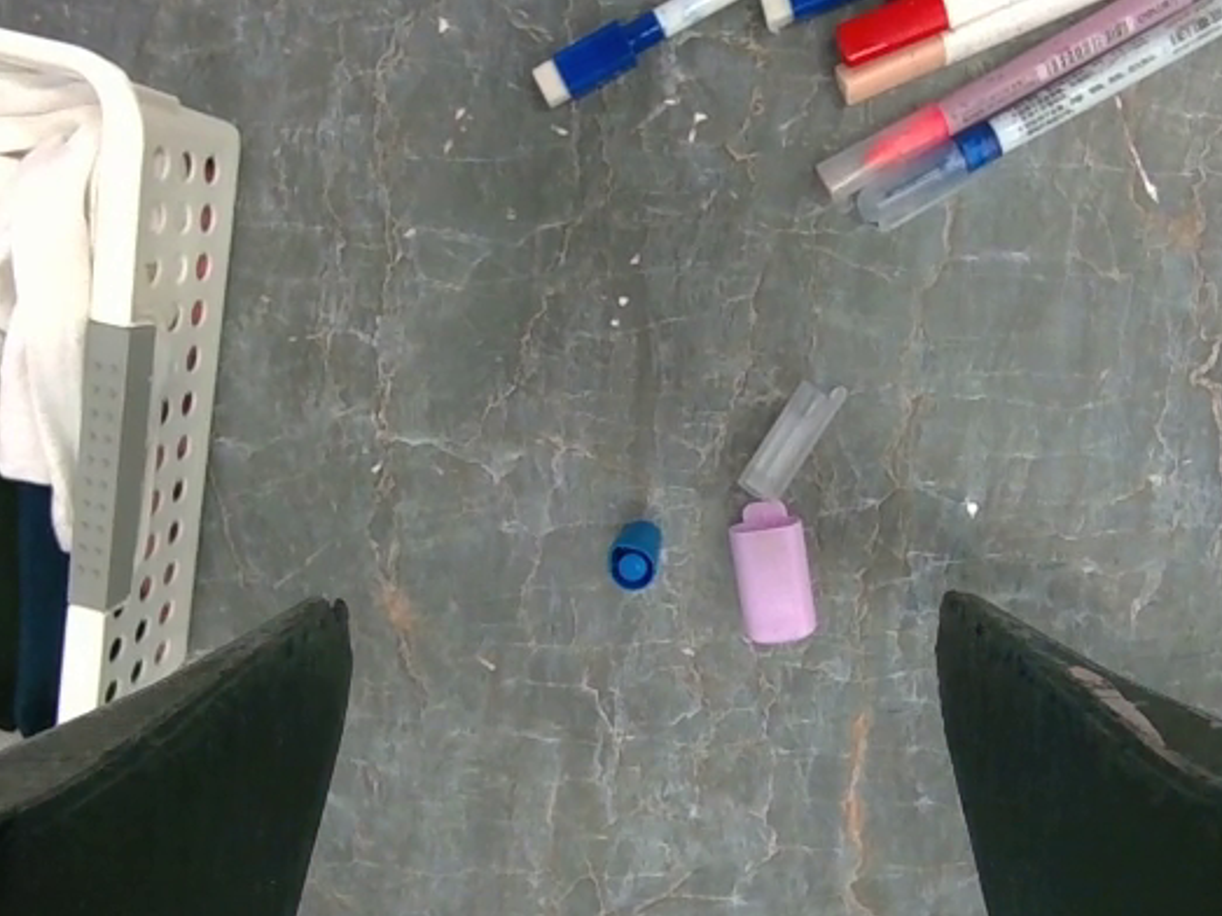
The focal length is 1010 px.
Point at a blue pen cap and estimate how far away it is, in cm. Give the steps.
Pixel: (596, 59)
Opposite edges: (540, 90), (659, 25)
Apparent size = sqrt((659 - 540)**2 + (90 - 25)**2) = 136 px
True size ~ 4.0 cm
Distance from the camera = focal length * true size / apparent size = 1010 * 4.0 / 136 = 29.7 cm
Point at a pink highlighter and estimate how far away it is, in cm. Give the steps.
Pixel: (769, 533)
Opposite edges: (765, 644), (796, 394)
Apparent size = sqrt((796 - 765)**2 + (644 - 394)**2) = 252 px
True size ~ 8.2 cm
Distance from the camera = focal length * true size / apparent size = 1010 * 8.2 / 252 = 32.9 cm
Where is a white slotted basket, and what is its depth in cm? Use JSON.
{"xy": [171, 169], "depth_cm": 28.0}
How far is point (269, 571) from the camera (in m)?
0.359
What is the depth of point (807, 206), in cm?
31.4
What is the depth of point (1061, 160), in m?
0.304
